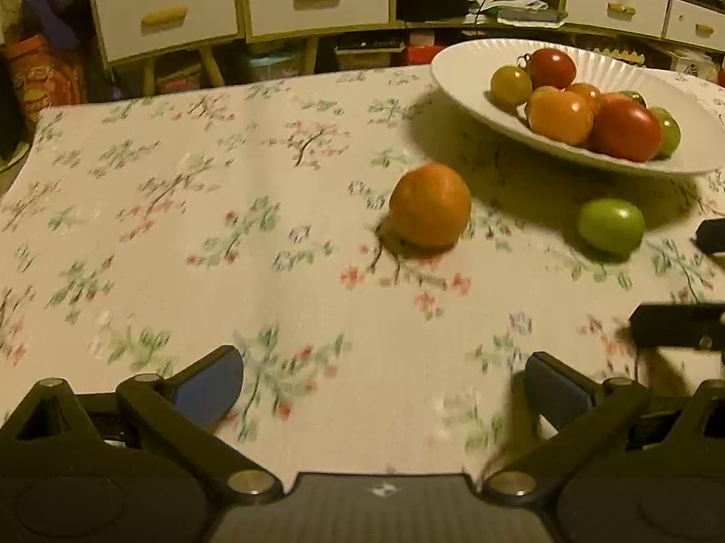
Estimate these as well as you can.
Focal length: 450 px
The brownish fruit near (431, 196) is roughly 0.035 metres across.
